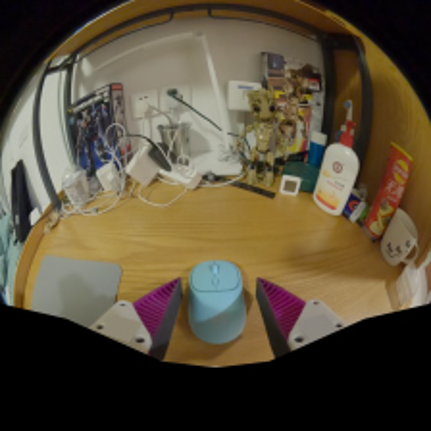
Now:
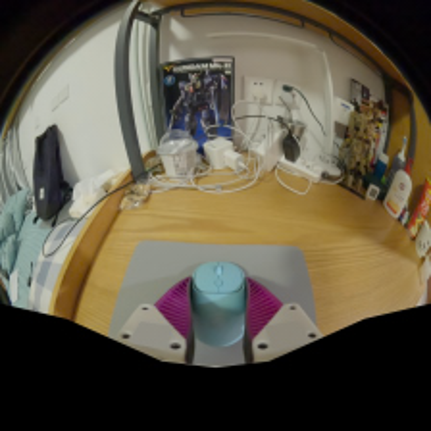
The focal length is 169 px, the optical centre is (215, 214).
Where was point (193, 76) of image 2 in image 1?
[84, 112]
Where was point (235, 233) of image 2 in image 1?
[84, 250]
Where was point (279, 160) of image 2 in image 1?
[159, 172]
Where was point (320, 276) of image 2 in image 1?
[129, 298]
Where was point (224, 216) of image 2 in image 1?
[85, 236]
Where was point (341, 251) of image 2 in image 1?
[173, 273]
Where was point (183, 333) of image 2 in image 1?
on the gripper
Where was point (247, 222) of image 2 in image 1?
[95, 240]
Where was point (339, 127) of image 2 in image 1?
[248, 116]
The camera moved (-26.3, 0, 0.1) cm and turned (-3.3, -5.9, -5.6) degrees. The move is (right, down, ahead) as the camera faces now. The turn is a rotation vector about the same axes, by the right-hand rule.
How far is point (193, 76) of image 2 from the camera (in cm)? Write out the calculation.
In image 1: (84, 112)
Lens distortion: too large to triangulate
Depth: about 30.9 cm
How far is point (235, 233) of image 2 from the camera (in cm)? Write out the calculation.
In image 1: (84, 250)
Lens distortion: too large to triangulate
Depth: about 27.0 cm
